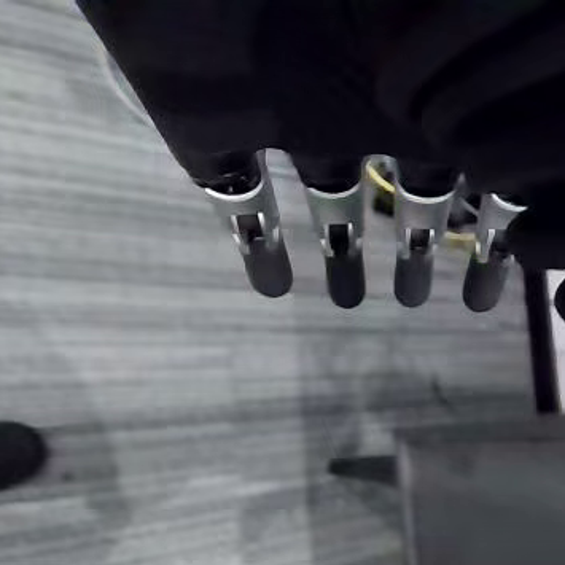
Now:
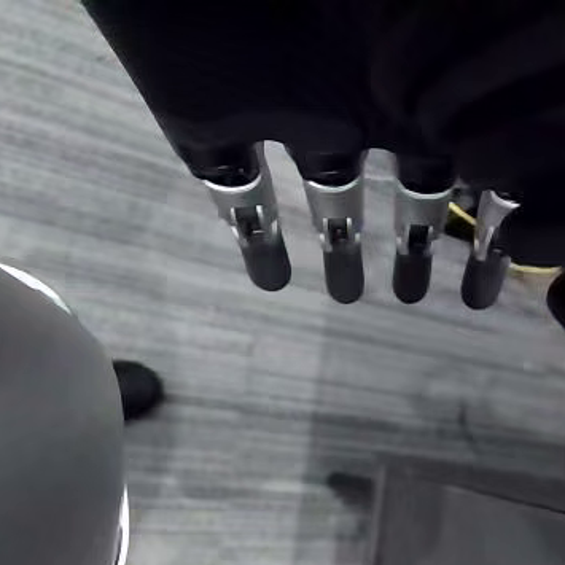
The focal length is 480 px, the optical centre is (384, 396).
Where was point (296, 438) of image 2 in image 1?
[291, 435]
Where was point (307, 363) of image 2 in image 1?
[286, 364]
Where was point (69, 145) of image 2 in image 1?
[1, 189]
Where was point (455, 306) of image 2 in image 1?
hidden
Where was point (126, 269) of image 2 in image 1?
[89, 305]
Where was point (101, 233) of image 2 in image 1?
[55, 273]
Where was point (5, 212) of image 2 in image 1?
out of view
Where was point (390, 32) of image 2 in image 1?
on the gripper
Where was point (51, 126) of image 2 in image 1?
out of view
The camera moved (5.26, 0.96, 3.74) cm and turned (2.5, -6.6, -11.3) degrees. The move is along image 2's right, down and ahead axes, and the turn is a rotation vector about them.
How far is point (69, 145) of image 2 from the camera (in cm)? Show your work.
Same point in image 1: (1, 189)
Lens distortion: small
Without the rotation = (1, 189) rotated by (-2.5, 6.6, 11.3) degrees = (130, 168)
Disparity in x = 130 − 69 = 61 px
Pixels from centre = 130 − 384 = -254 px
Depth = (focal length × move right − pixels from centre × move ahead) ÷ disparity = (480 × 5.26 − (-254) × 3.74) ÷ 61 = (2524.8 − (-949.96)) ÷ 61 = 3474.76 ÷ 61 = 57.0 cm
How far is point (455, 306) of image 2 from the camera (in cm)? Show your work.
Same point in image 1: hidden, so can't triangulate
Depth by eye ≈ 77.7 cm
